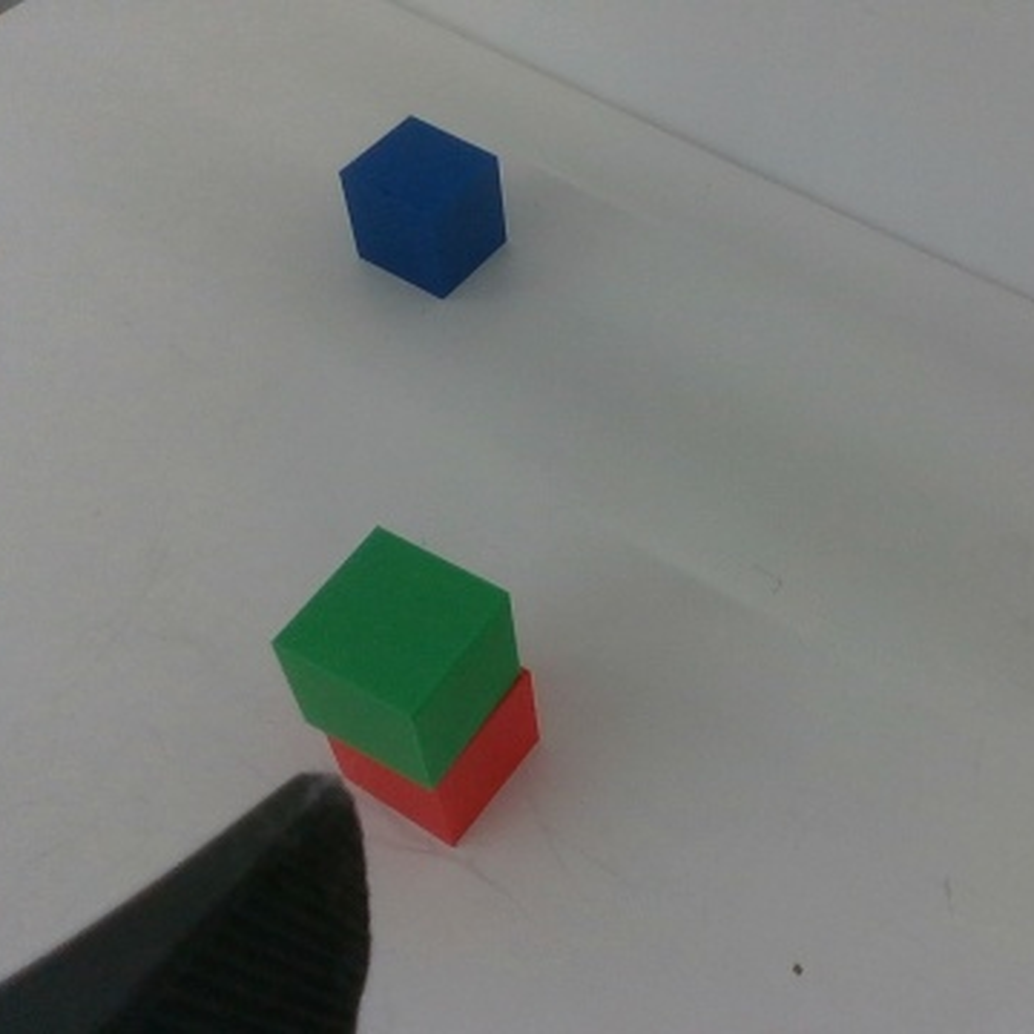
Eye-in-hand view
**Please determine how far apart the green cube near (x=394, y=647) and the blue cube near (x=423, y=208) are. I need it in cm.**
25.4 centimeters

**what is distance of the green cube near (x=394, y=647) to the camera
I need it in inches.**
15.2 inches

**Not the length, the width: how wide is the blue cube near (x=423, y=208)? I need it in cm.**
7.8 centimeters

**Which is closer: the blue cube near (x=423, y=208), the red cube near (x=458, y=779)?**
the red cube

